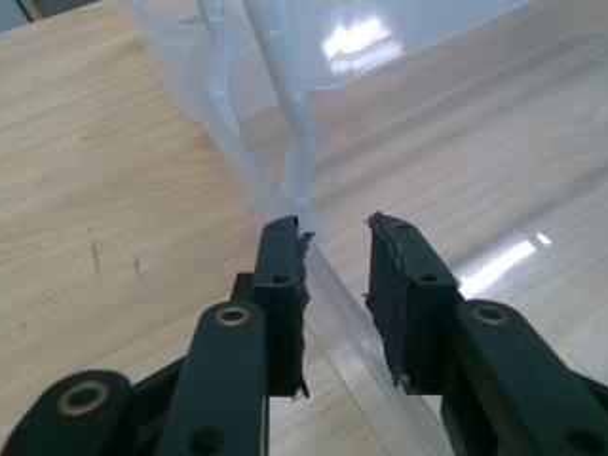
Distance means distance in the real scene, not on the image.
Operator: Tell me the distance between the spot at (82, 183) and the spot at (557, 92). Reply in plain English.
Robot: Taking depth into account, the spot at (82, 183) and the spot at (557, 92) are 32.3 centimetres apart.
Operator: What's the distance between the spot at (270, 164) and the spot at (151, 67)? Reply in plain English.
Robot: The estimated distance from the spot at (151, 67) to the spot at (270, 164) is 14.5 centimetres.
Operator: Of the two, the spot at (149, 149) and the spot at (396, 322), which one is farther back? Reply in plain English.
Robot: Between the spot at (149, 149) and the spot at (396, 322), the one lying at greater depth is the spot at (149, 149).
